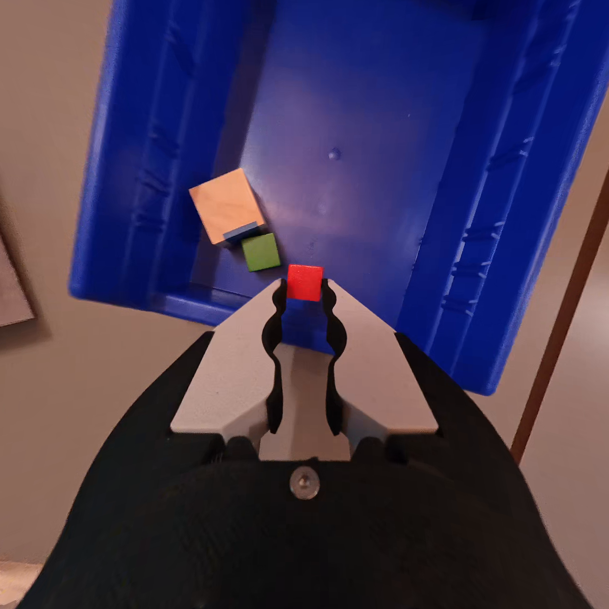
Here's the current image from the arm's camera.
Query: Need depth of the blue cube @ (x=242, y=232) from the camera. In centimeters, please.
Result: 17.4 centimetres
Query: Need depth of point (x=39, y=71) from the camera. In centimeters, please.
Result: 19.3 centimetres
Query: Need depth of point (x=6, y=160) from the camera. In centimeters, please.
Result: 20.0 centimetres
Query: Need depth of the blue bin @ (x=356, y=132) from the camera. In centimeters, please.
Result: 20.7 centimetres
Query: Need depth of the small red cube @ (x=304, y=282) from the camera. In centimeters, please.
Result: 14.8 centimetres
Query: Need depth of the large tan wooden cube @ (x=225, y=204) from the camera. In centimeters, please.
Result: 17.2 centimetres
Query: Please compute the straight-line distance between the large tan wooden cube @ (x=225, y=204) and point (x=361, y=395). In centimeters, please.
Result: 15.3 centimetres
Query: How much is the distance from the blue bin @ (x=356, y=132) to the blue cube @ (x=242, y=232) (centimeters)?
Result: 12.7 centimetres
